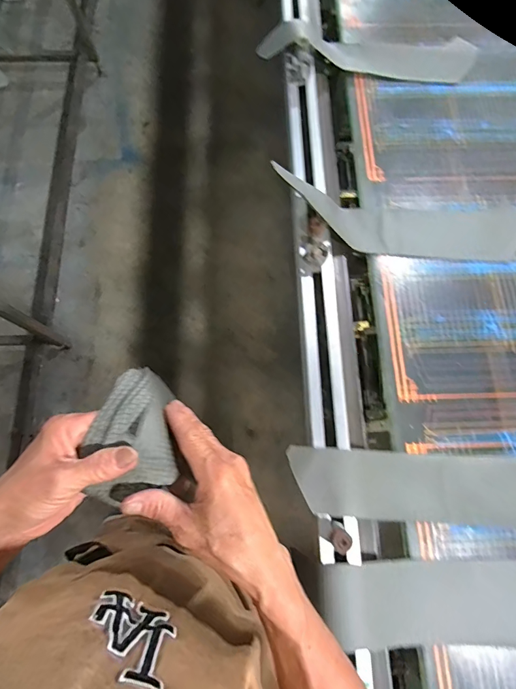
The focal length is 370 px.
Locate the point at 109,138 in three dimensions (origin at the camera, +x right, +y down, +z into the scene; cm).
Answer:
(-57.9, -80.2, 143.2)

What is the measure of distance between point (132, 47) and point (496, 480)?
6.284 feet

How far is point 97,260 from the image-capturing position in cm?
136.5

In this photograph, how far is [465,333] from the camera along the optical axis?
564mm

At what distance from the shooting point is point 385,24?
0.74 metres

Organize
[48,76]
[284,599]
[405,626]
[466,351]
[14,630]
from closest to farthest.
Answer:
[14,630]
[284,599]
[405,626]
[466,351]
[48,76]

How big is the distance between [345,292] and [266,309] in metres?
0.69

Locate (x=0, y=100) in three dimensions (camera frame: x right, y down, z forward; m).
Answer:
(-0.985, -0.932, 1.409)

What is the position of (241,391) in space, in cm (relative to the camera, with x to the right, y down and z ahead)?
(-5.6, 15.8, 124.6)

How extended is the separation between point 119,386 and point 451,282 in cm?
52.2

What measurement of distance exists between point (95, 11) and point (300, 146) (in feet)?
4.88

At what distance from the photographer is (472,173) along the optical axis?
2.114 feet

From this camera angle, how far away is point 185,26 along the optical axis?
1543 millimetres

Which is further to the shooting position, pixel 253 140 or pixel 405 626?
pixel 253 140

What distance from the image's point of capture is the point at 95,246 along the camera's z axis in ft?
4.53

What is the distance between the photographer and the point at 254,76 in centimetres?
150.0

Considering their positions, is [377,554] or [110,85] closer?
[377,554]

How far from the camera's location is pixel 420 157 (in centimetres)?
64.9

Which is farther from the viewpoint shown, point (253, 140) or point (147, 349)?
point (253, 140)

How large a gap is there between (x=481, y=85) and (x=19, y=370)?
1474 mm

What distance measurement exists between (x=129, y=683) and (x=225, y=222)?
53.07 inches

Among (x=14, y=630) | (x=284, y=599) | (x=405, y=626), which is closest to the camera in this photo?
(x=14, y=630)

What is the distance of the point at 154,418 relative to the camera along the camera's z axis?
1.037 ft
